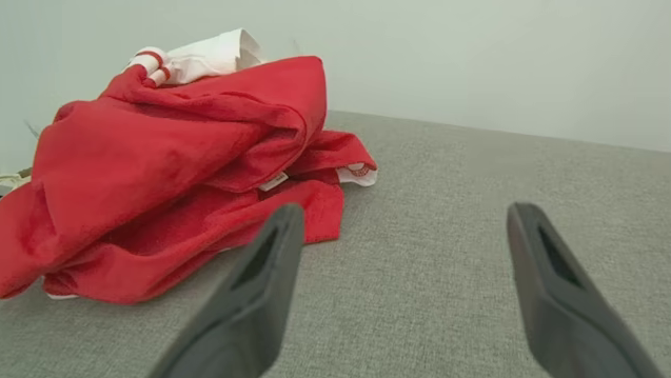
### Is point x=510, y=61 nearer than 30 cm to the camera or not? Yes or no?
no

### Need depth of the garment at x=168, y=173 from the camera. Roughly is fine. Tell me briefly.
From where the picture was taken, the garment at x=168, y=173 is about 26 cm away.

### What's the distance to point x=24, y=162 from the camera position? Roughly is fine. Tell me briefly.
In camera coordinates, point x=24, y=162 has a depth of 88 cm.

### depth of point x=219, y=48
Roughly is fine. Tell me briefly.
The z-distance from the camera to point x=219, y=48 is 34 cm.

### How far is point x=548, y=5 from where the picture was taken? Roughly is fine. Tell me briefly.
From the lens, point x=548, y=5 is about 55 cm away.

